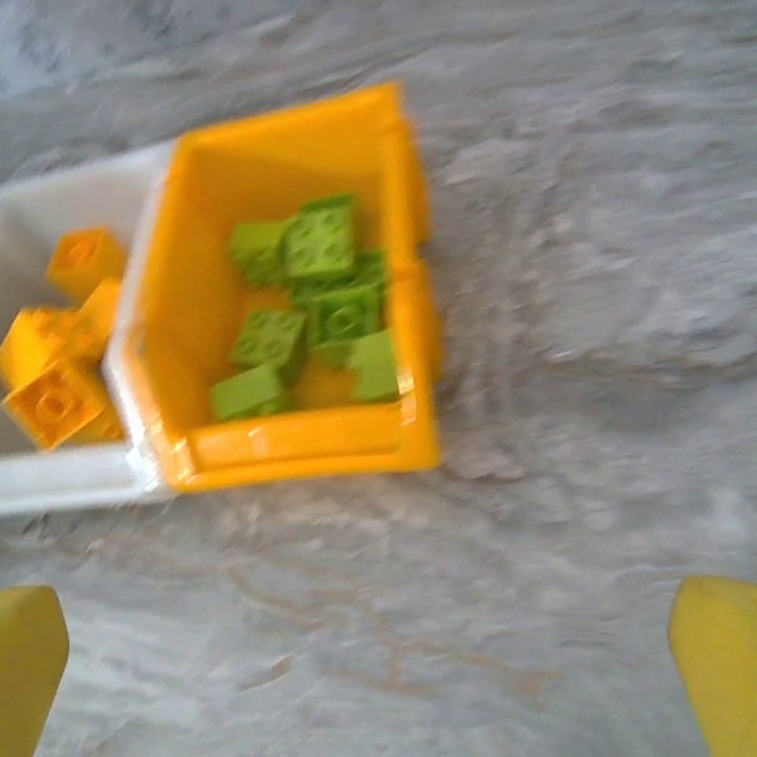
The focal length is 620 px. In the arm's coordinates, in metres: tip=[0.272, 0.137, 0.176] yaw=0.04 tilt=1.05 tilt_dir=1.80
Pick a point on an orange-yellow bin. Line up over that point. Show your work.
Orange-yellow bin: at (297, 443)
Where the gripper would land: (507, 709)
Offset right in the picture ≈ -0.067 m
Offset up in the picture ≈ 0.097 m
Picture right, in the arm's axes = (cos(yaw), sin(yaw)) = (cos(0.04), sin(0.04)) = (0.999, 0.040)
Picture up, in the arm's axes = (-sin(yaw), cos(yaw)) = (-0.040, 0.999)
Move = offset right * picture right + offset up * picture up = -0.067 * (0.999, 0.040) + 0.097 * (-0.040, 0.999) = (-0.071, 0.094) m
Goal = tip + move = (0.272, 0.137) + (-0.071, 0.094) = (0.201, 0.231) m
Length of the move = sqrt((-0.071)^2 + 0.094^2) = 0.118 m
Lined up to begin with (within 0.02 m)? 0.118 >= 0.02, so no
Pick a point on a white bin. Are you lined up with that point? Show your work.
White bin: at (27, 481)
Where the gripper would land: (507, 709)
Offset right in the picture ≈ -0.203 m
Offset up in the picture ≈ 0.098 m
Picture right, in the arm's axes = (cos(yaw), sin(yaw)) = (cos(0.04), sin(0.04)) = (0.999, 0.040)
Picture up, in the arm's axes = (-sin(yaw), cos(yaw)) = (-0.040, 0.999)
Move = offset right * picture right + offset up * picture up = -0.203 * (0.999, 0.040) + 0.098 * (-0.040, 0.999) = (-0.207, 0.090) m
Goal = tip + move = (0.272, 0.137) + (-0.207, 0.090) = (0.065, 0.227) m
Length of the move = sqrt((-0.207)^2 + 0.090^2) = 0.226 m
Lined up (within 0.02 m)? 0.226 >= 0.02, so no
